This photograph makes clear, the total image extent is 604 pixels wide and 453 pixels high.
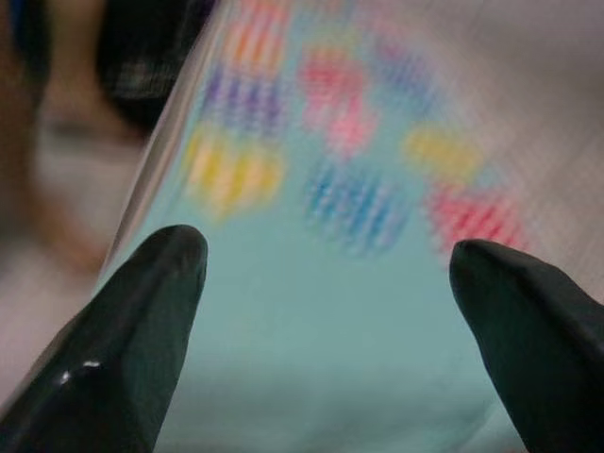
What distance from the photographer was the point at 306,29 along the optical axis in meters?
0.850

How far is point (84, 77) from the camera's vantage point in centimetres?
85.7

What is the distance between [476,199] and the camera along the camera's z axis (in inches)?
22.80

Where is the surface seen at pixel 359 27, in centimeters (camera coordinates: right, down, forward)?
(14.2, -51.4, 99.3)

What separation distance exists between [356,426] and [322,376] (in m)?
0.048

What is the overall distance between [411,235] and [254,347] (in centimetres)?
25.1

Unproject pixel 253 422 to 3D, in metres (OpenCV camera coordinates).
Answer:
(-0.037, 0.144, 0.278)

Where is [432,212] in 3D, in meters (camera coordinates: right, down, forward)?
(0.171, -0.016, 0.510)

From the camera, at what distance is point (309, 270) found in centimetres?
36.7

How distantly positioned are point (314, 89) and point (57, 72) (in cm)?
60.0

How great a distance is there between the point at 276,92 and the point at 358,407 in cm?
47.5

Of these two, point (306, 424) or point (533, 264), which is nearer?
point (533, 264)

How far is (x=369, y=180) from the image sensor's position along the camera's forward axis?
0.515m

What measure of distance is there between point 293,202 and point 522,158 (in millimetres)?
584

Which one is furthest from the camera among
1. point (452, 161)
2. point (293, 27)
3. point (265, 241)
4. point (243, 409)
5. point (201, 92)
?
point (293, 27)

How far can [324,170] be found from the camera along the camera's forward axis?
1.630ft

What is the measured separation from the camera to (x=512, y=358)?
2.95 inches

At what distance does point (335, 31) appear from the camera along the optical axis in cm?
91.2

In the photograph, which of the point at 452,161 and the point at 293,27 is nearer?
the point at 452,161

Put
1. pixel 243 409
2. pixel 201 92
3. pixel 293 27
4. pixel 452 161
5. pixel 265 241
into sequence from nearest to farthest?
pixel 243 409 < pixel 265 241 < pixel 201 92 < pixel 452 161 < pixel 293 27

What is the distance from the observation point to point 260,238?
37.5cm

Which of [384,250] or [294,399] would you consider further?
[384,250]

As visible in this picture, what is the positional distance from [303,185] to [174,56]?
26.76 inches
